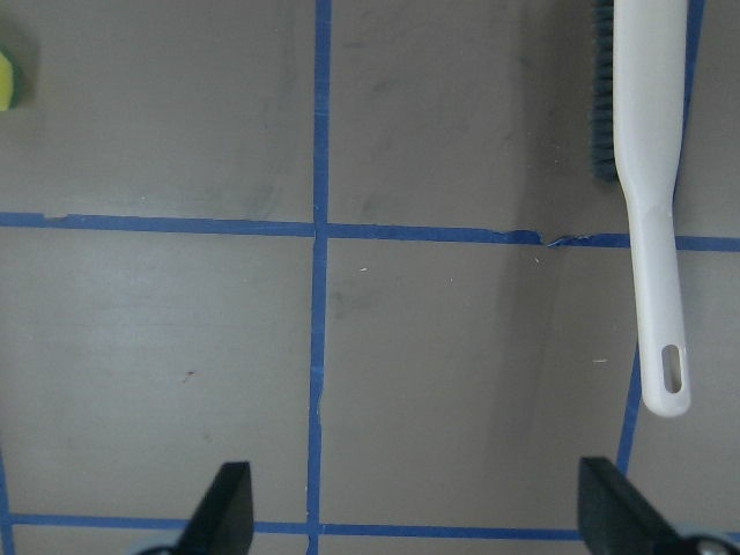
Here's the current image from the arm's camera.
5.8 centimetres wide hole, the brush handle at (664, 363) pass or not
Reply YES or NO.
YES
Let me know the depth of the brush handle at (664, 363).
30.4 centimetres
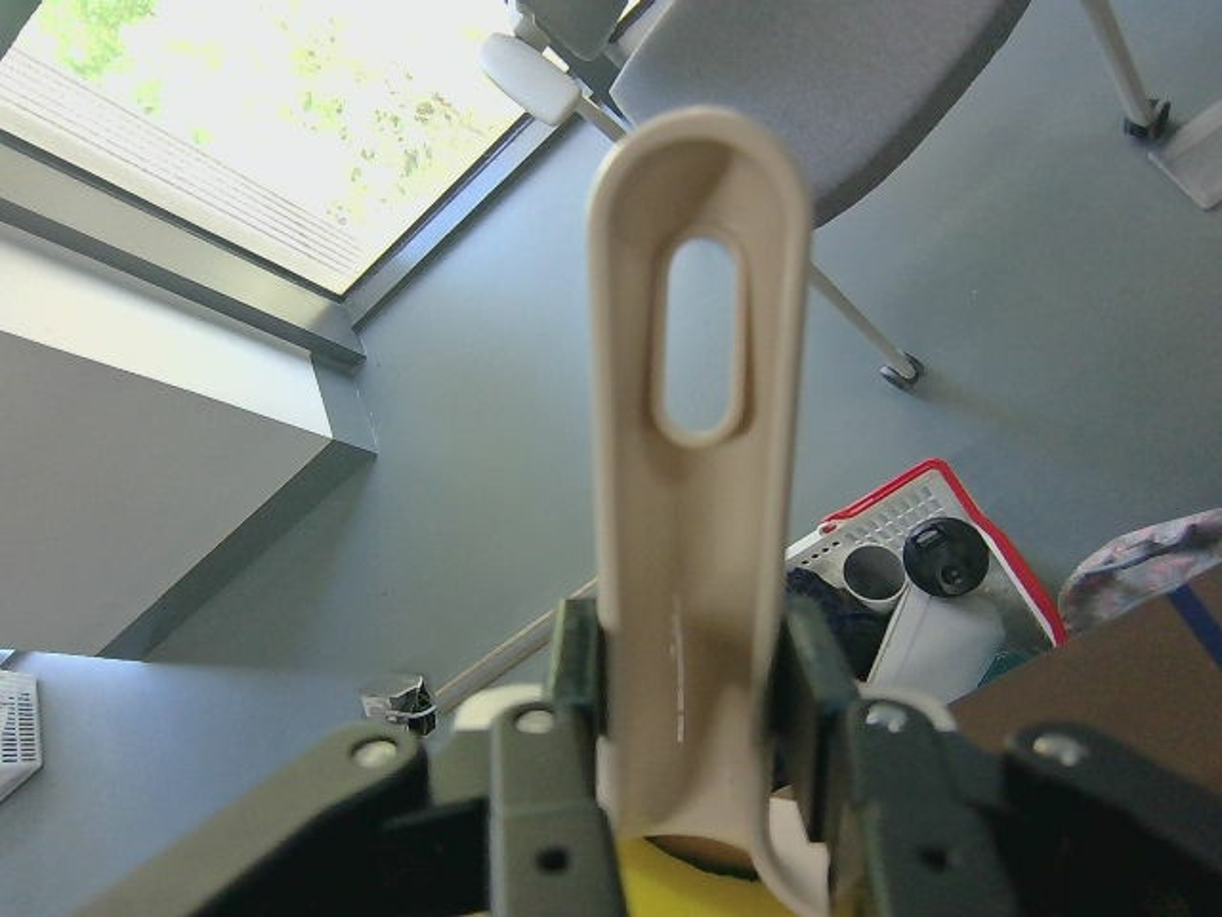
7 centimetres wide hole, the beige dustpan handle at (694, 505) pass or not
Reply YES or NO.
YES
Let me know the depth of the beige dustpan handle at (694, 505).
14.4 centimetres
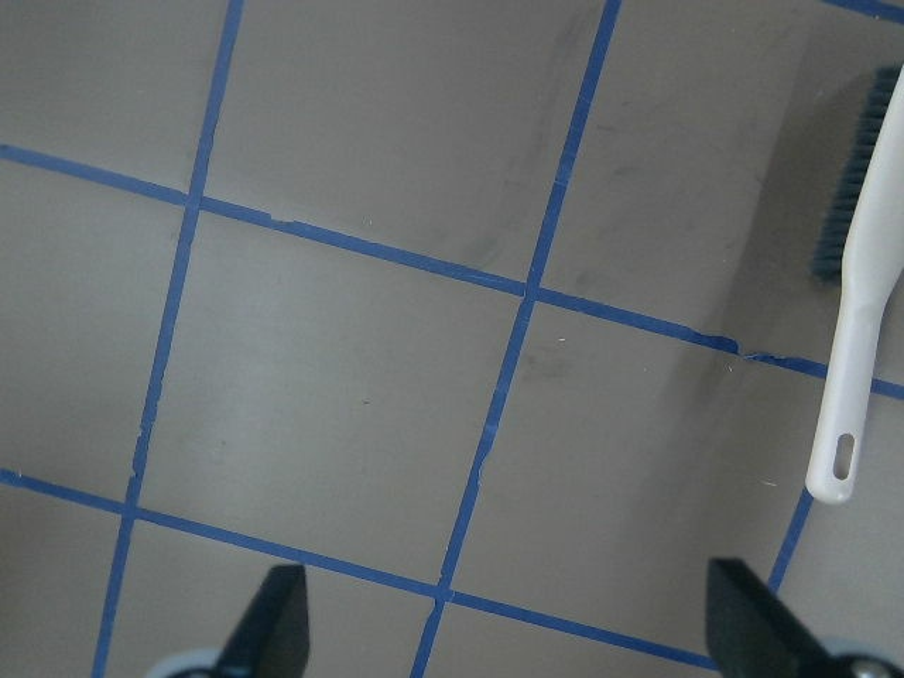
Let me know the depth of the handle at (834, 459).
39.0 centimetres
